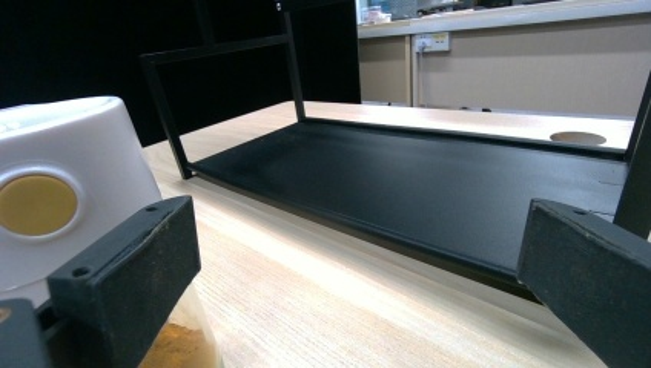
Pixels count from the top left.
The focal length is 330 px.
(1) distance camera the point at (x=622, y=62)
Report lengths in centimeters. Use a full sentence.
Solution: The point at (x=622, y=62) appears at a camera distance of 118.8 cm.
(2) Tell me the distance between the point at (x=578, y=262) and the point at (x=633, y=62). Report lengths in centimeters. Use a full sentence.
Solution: The estimated distance from the point at (x=633, y=62) to the point at (x=578, y=262) is 158.9 cm.
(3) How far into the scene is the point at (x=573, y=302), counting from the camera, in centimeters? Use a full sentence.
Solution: In this image, the depth of the point at (x=573, y=302) is roughly 6.6 cm.
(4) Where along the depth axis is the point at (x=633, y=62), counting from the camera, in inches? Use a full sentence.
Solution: The distance from the camera to the point at (x=633, y=62) is 46.3 in.
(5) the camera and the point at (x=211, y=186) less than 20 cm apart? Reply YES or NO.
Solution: NO
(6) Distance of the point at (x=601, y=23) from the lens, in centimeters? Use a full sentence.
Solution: The point at (x=601, y=23) has a depth from the camera of 117.2 cm.
